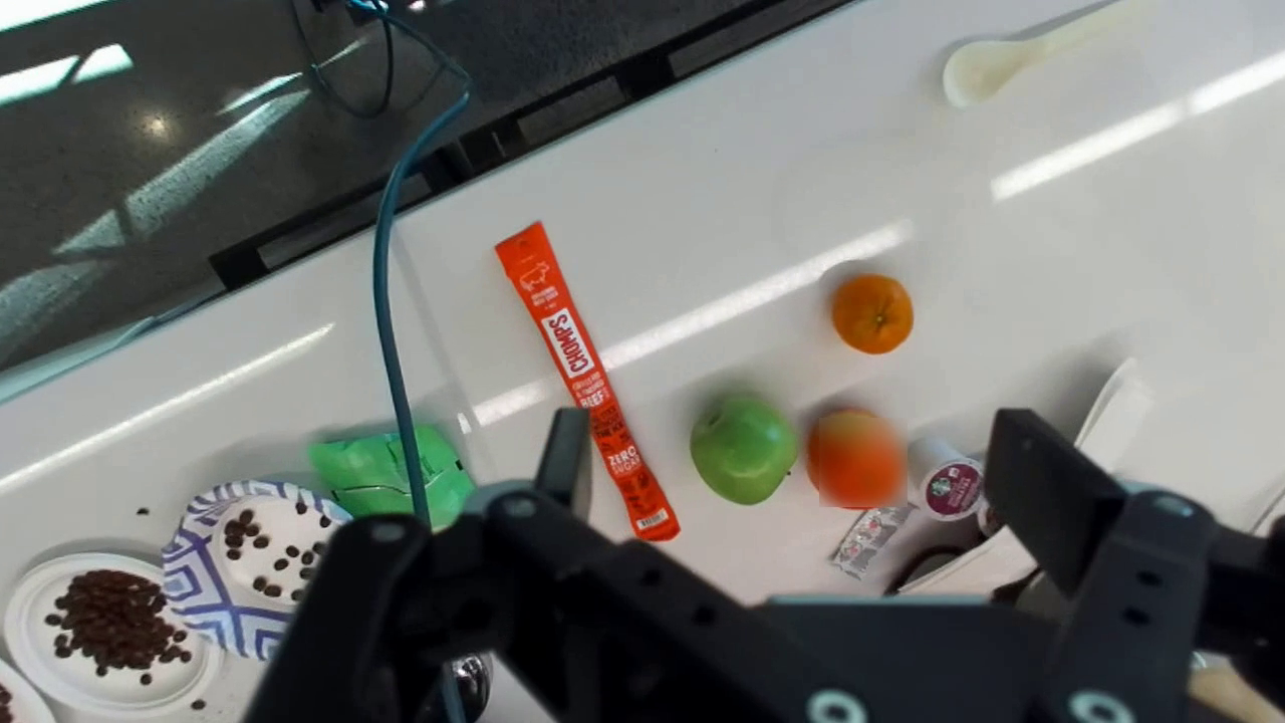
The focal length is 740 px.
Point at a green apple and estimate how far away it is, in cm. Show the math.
Position in the image: (743, 448)
Edge pixels: (699, 415), (783, 479)
Apparent size = sqrt((783 - 699)**2 + (479 - 415)**2) = 106 px
Physical size ~ 7.1 cm
Distance from the camera = focal length * physical size / apparent size = 740 * 7.1 / 106 = 49.6 cm
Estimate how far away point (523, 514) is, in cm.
11.4
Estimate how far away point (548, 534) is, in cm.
11.0
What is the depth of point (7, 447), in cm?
50.1
